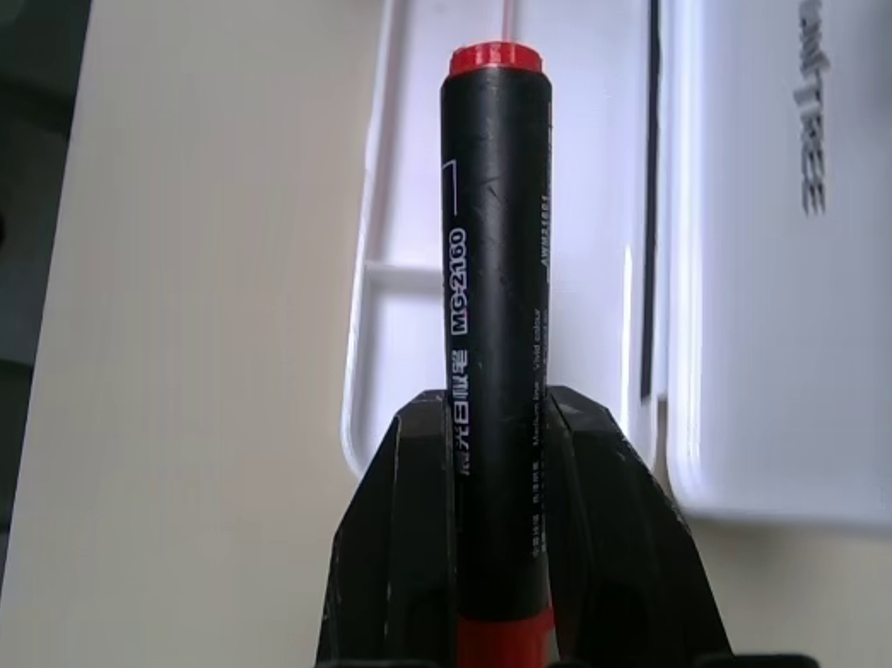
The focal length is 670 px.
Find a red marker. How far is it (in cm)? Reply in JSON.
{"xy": [496, 308], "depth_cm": 10.6}
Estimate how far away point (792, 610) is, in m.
0.19
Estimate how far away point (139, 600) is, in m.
0.18
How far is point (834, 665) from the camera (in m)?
0.19
